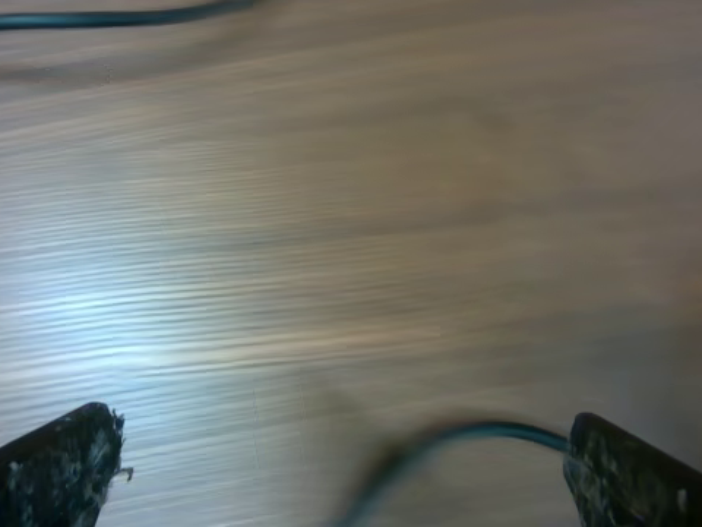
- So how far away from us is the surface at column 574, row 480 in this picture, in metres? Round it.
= 0.09
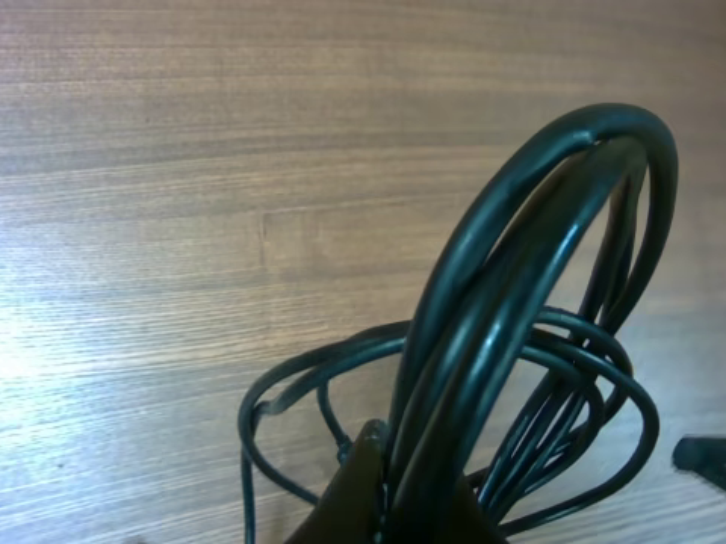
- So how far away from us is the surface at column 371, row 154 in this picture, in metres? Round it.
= 0.38
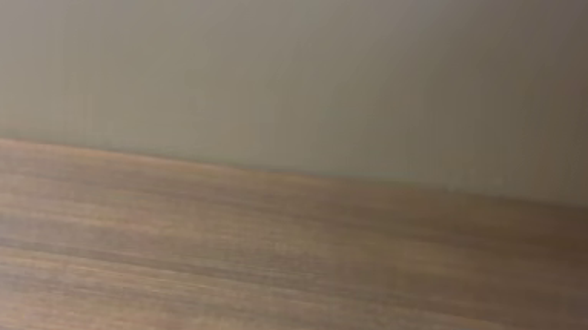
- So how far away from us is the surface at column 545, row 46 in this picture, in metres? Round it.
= 0.61
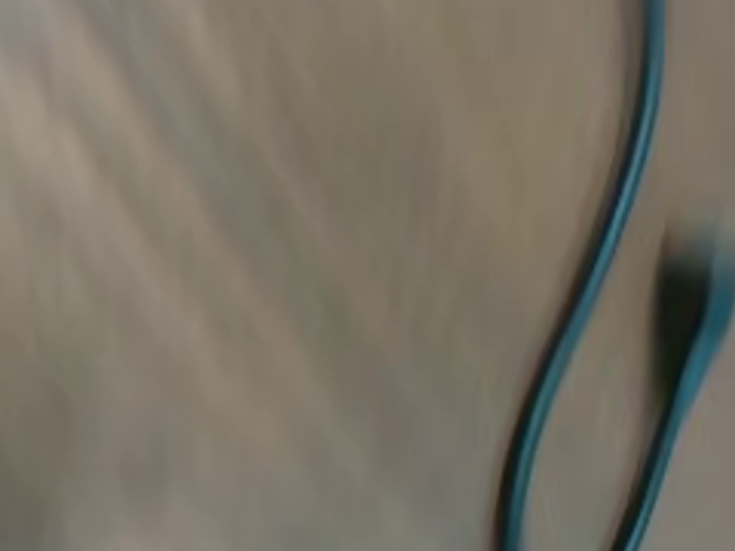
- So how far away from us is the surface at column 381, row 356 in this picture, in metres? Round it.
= 0.22
